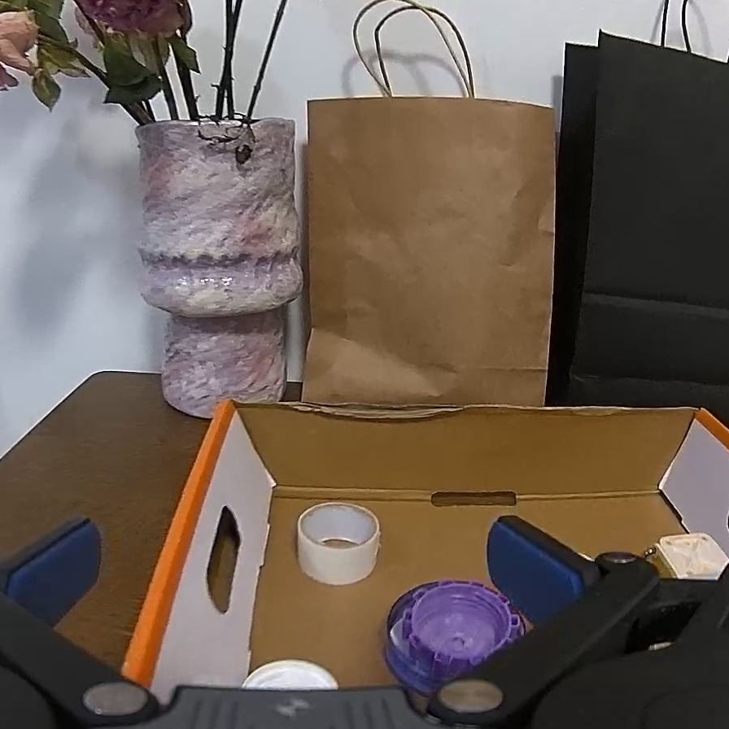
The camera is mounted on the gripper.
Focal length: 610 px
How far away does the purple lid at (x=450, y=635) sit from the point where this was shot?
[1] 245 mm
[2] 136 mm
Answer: [1]
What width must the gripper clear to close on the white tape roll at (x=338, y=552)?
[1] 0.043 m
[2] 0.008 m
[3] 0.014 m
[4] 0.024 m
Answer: [1]
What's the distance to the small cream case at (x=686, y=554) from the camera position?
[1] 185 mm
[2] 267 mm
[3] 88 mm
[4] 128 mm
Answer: [2]
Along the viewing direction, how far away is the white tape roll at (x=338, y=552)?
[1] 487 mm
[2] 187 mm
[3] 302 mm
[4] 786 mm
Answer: [3]
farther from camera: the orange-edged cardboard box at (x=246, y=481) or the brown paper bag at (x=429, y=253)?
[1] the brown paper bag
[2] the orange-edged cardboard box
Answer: [1]
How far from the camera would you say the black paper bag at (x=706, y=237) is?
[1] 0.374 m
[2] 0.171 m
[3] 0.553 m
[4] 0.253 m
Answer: [1]
